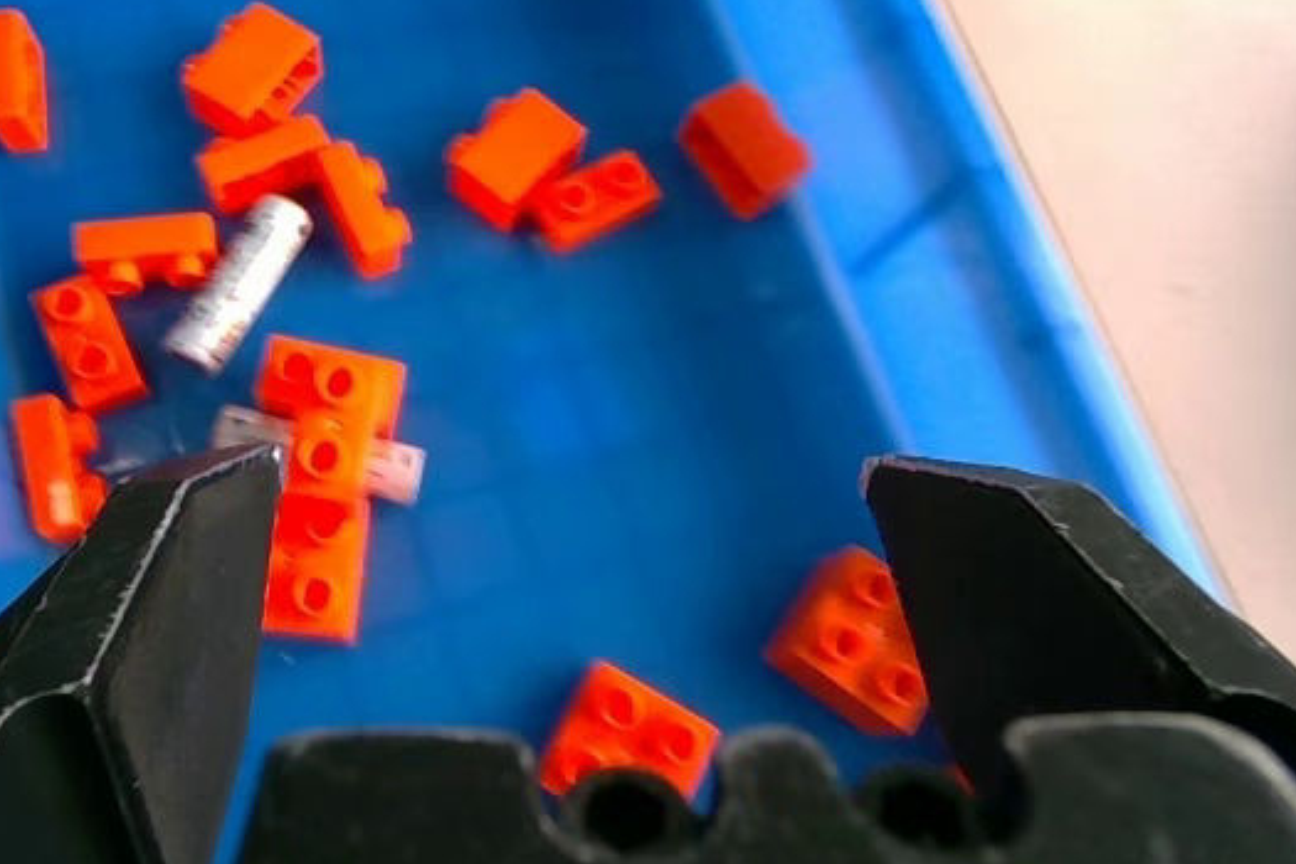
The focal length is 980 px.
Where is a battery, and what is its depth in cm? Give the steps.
Pixel: (206, 336)
Endpoints: (190, 359), (294, 203)
Size in pixels = √((294 - 190)² + (359 - 203)²) = 187 px
Real size ≈ 4.6 cm
Depth = focal length × real size / size in pixels = 980 × 4.6 / 187 = 24.1 cm
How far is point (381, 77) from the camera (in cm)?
26.2
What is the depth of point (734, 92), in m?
0.256
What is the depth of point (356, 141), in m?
0.256
